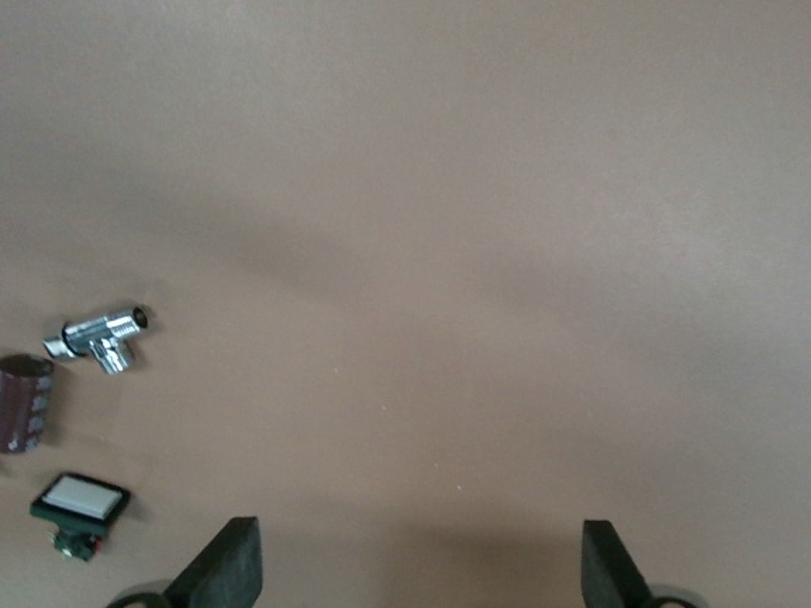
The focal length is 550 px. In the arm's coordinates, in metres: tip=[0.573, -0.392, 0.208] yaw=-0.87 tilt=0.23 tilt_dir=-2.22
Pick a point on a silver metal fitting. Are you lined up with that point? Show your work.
Silver metal fitting: at (99, 337)
Spot straight below the gripper: (422, 339)
Gap right in the picture ≈ -0.202 m
Gap up in the picture ≈ 0.013 m
Picture right, in the arm's axes = (cos(yaw), sin(yaw)) = (cos(-0.87), sin(-0.87)) = (0.645, -0.764)
Picture up, in the arm's axes = (-sin(yaw), cos(yaw)) = (0.764, 0.645)
Move = gap right * picture right + gap up * picture up = -0.202 * (0.645, -0.764) + 0.013 * (0.764, 0.645) = (-0.120, 0.163) m
Target = tip + move = (0.573, -0.392) + (-0.120, 0.163) = (0.453, -0.229) m
Distance to move = sqrt((-0.120)^2 + 0.163^2) = 0.202 m
Lined up (within 0.02 m)? 0.202 >= 0.02, so no
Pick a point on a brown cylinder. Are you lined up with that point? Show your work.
Brown cylinder: at (26, 376)
Spot straight below the gripper: (422, 339)
Gap right in the picture ≈ -0.252 m
Gap up in the picture ≈ -0.011 m
Picture right, in the arm's axes = (cos(yaw), sin(yaw)) = (cos(-0.87), sin(-0.87)) = (0.645, -0.764)
Picture up, in the arm's axes = (-sin(yaw), cos(yaw)) = (0.764, 0.645)
Move = gap right * picture right + gap up * picture up = -0.252 * (0.645, -0.764) + (-0.011) * (0.764, 0.645) = (-0.171, 0.185) m
Target = tip + move = (0.573, -0.392) + (-0.171, 0.185) = (0.402, -0.207) m
Distance to move = sqrt((-0.171)^2 + 0.185^2) = 0.252 m
Lined up (within 0.02 m)? 0.252 >= 0.02, so no
